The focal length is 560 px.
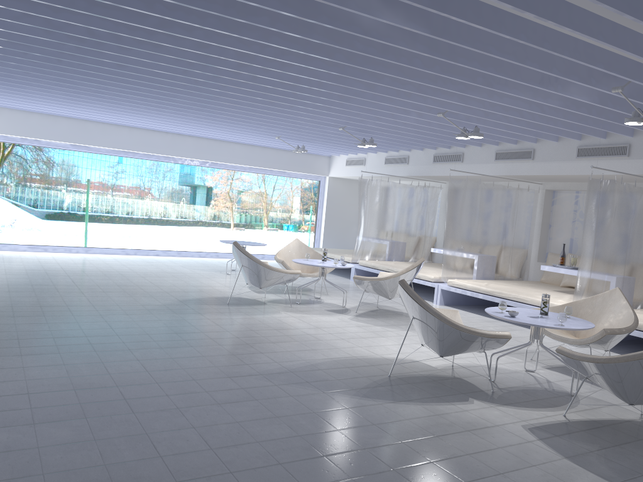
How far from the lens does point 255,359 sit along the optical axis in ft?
14.5

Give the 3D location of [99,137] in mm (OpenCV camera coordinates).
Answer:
(-4080, -1898, 10234)

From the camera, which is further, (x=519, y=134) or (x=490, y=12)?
(x=519, y=134)

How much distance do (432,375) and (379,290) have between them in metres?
2.38

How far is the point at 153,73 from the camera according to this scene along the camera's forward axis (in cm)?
586

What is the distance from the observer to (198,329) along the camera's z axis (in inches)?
206

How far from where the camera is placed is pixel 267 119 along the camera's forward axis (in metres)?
8.09

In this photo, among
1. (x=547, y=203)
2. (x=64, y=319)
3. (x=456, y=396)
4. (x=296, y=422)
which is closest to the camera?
(x=296, y=422)

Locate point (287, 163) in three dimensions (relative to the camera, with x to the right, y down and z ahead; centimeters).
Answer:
(-75, -171, 1225)

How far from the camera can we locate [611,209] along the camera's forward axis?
249 inches

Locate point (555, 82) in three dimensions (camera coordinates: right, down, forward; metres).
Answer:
(2.07, -1.40, 4.92)

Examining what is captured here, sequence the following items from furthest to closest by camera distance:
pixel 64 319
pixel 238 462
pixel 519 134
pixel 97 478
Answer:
pixel 519 134
pixel 64 319
pixel 238 462
pixel 97 478

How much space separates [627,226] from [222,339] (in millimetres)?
4844

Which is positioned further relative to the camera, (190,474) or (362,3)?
(362,3)

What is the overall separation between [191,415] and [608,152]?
6.23 metres

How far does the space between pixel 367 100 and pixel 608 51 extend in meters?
2.81

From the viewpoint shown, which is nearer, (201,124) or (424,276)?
(424,276)

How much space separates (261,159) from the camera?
470 inches

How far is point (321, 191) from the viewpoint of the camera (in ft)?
42.4

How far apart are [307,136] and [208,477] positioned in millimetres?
7724

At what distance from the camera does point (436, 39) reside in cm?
419

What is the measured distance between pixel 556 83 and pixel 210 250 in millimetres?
9841

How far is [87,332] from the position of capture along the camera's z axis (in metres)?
4.77
